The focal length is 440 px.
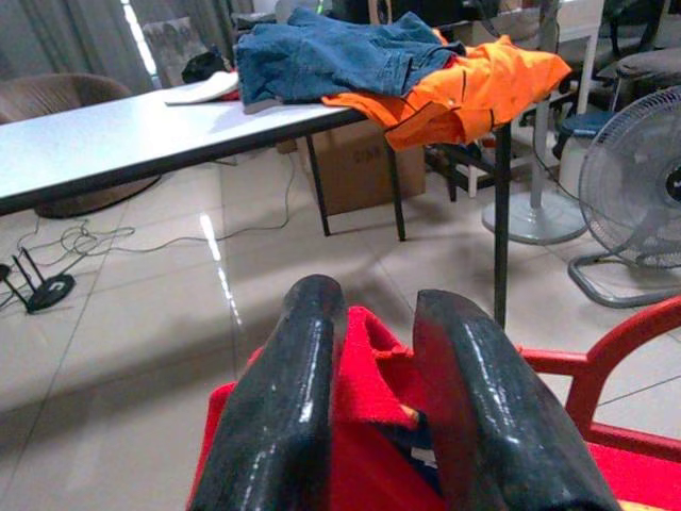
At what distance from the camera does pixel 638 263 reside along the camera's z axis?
1173 mm

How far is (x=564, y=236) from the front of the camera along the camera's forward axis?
1.342 m

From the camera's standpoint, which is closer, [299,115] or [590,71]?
[299,115]

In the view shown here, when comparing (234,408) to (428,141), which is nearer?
(234,408)

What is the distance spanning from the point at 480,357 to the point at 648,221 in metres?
1.289

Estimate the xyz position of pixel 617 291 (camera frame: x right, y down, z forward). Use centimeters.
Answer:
(74.7, 10.0, 115.6)

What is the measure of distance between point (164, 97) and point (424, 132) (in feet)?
1.884

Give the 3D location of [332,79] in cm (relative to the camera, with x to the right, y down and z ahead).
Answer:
(-1.6, -29.4, 72.2)

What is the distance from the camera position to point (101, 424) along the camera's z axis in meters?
1.015

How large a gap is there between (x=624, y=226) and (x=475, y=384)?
4.243 ft

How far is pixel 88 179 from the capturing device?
23.15 inches

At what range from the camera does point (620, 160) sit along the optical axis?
1070 millimetres

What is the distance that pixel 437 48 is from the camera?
0.801 m

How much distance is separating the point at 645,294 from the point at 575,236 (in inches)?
11.97

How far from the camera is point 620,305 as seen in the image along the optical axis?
1.097 metres

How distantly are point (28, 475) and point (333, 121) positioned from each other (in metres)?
0.993

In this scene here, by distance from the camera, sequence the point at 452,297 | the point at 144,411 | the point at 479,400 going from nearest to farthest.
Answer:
the point at 479,400 < the point at 452,297 < the point at 144,411

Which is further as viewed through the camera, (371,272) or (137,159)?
(371,272)

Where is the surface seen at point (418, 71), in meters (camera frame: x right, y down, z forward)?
(0.133, -0.316, 0.743)

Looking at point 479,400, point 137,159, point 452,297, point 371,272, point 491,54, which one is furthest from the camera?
point 371,272

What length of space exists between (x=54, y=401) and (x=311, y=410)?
1316 mm

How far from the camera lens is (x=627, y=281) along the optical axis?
3.872 ft

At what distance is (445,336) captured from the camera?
0.244 ft
